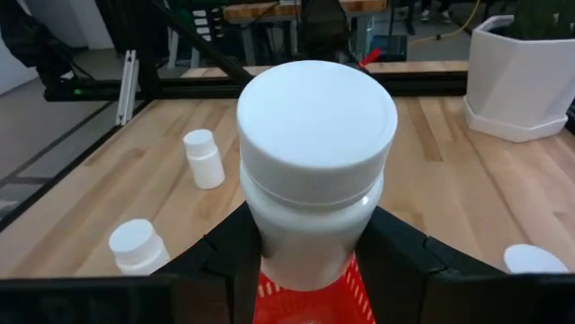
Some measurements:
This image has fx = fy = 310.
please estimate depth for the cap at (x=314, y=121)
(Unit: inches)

2.5in

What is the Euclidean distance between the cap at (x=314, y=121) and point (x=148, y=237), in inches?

9.2in

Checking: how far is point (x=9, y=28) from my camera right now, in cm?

64.3cm

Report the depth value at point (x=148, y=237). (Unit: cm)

25.2cm

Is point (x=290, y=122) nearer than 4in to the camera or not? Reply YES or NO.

YES

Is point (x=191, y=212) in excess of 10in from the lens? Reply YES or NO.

YES

